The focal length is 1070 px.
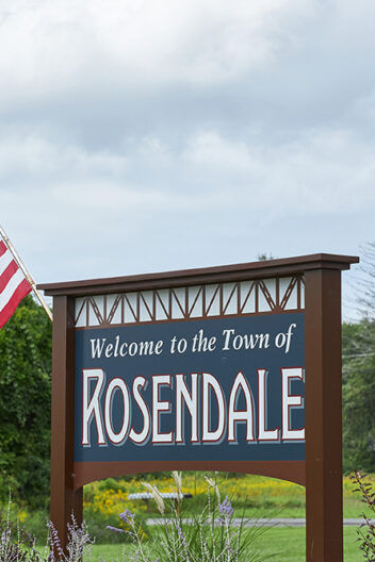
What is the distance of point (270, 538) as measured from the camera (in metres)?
23.2

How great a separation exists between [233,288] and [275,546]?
47.9ft

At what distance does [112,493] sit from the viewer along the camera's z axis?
2409 cm

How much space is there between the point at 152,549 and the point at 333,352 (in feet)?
7.54

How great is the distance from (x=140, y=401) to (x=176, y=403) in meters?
0.35

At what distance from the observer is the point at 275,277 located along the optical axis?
7.46m

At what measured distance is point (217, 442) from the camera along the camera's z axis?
295 inches

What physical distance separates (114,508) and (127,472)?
14.6m

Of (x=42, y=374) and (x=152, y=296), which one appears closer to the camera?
(x=152, y=296)

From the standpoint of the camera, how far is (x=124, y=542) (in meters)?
20.9

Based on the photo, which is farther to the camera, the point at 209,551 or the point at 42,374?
the point at 42,374

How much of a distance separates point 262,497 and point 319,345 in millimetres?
25051

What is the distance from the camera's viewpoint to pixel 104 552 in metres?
18.6

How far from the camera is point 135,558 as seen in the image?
22.9ft

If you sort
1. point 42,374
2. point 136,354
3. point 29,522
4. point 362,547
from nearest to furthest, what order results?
1. point 362,547
2. point 136,354
3. point 29,522
4. point 42,374

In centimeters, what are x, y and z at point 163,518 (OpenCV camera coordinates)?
(-18, 183, 811)

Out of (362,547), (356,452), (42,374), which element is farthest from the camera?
(356,452)

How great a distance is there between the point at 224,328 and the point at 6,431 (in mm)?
15729

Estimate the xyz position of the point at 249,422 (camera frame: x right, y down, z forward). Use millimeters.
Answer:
(429, 972, 7343)

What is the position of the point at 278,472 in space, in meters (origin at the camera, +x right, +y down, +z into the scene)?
(0.61, 1.28, 7.14)

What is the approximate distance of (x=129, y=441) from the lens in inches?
314

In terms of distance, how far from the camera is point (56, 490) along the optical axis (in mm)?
8164
